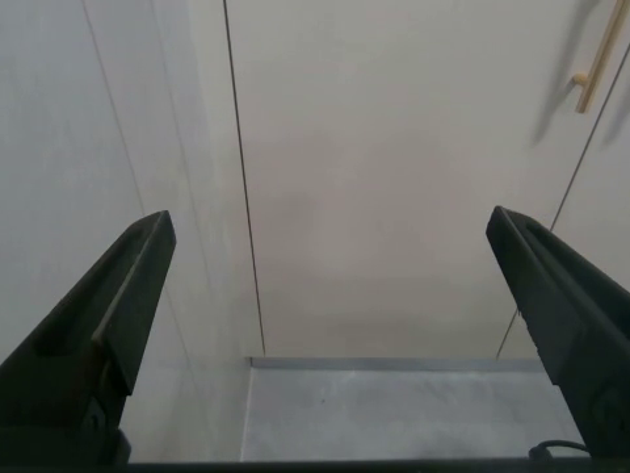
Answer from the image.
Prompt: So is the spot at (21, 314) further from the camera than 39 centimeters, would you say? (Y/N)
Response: N

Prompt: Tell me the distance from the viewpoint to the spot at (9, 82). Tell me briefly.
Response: The camera is 17.5 centimeters from the spot at (9, 82).

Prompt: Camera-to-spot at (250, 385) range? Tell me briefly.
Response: The depth is 81.1 centimeters.

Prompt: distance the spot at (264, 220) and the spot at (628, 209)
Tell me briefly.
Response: Close to 46.5 centimeters.

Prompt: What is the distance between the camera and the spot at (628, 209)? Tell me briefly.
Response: Estimated at 54.1 centimeters.

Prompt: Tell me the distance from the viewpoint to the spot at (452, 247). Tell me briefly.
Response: Depth: 60.4 centimeters.

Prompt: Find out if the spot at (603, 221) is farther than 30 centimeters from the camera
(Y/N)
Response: Y

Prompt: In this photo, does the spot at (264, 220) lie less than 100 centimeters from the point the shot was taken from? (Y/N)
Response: Y

